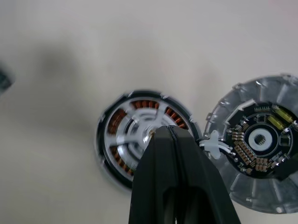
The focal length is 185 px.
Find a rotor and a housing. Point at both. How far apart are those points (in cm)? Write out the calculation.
Rotor: at (134, 135), depth: about 15.4 cm
Housing: at (261, 191), depth: about 11.8 cm
Difference across the image: about 9.0 cm
Depth difference = 15.4 - 11.8 = 3.6 cm
Distance = sqrt(difference across the image^2 + depth difference^2) = sqrt(9.0^2 + 3.6^2) = 9.7 cm
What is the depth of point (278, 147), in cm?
12.1
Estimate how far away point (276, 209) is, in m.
0.110
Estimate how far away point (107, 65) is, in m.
0.200
